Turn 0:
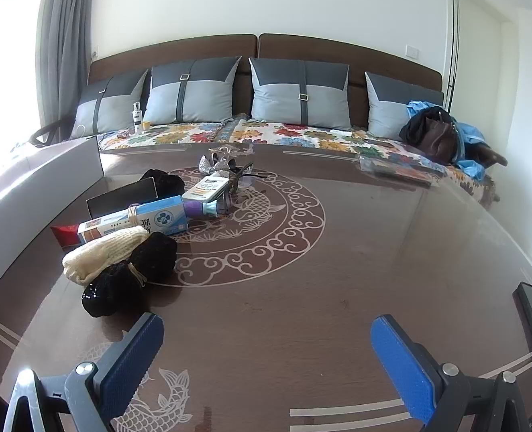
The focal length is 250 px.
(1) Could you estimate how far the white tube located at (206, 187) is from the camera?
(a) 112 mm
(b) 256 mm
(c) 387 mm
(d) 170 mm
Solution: (c) 387 mm
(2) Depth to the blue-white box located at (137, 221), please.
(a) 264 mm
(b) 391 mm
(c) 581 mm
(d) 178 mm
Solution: (a) 264 mm
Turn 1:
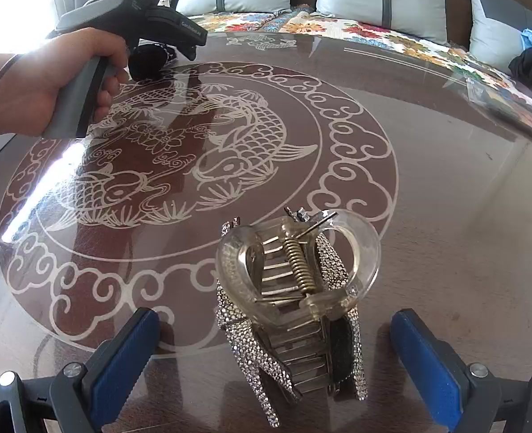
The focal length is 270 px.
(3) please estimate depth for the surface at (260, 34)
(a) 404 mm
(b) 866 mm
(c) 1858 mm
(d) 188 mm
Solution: (a) 404 mm
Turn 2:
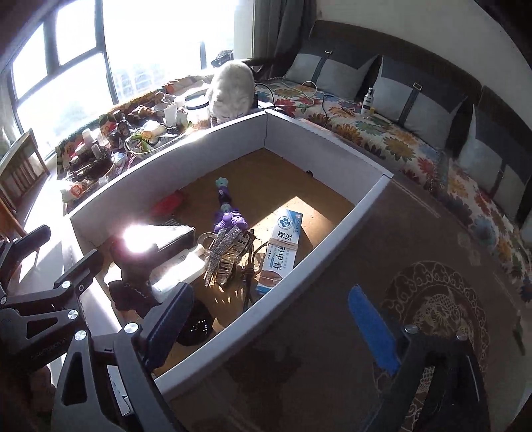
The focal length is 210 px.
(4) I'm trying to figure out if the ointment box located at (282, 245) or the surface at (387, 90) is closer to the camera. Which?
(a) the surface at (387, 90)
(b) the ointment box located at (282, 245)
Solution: (b) the ointment box located at (282, 245)
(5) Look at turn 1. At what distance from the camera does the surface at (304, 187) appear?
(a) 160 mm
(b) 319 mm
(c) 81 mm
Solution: (a) 160 mm
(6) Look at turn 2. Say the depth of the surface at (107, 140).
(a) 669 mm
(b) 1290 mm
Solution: (a) 669 mm
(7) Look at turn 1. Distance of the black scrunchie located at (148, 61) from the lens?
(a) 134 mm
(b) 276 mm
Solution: (b) 276 mm
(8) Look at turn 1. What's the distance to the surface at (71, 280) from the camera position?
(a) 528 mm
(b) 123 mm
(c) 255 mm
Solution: (b) 123 mm
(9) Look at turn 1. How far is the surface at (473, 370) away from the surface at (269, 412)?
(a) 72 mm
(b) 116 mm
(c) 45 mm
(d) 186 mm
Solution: (a) 72 mm
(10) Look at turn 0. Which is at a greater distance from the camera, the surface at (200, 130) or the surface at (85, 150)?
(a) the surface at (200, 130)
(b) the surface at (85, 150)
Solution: (a) the surface at (200, 130)
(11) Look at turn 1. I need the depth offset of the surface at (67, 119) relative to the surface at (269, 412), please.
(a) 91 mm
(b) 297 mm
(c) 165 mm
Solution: (a) 91 mm
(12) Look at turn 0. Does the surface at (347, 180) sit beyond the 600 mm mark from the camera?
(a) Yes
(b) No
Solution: (b) No
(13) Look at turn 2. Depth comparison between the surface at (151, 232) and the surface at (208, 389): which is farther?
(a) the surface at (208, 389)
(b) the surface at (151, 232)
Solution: (b) the surface at (151, 232)
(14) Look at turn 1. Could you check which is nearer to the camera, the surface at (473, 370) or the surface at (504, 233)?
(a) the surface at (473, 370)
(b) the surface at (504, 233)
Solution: (a) the surface at (473, 370)
